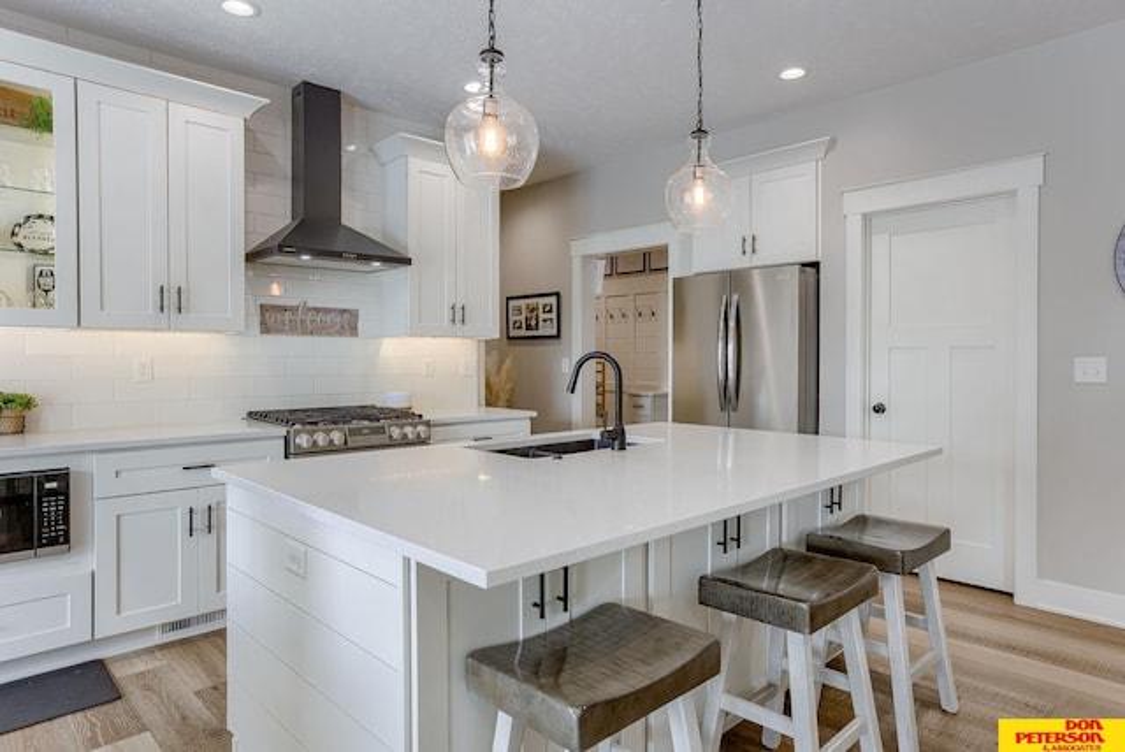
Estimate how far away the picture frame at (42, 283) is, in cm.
279.3
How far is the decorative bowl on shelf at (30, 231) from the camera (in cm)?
279.5
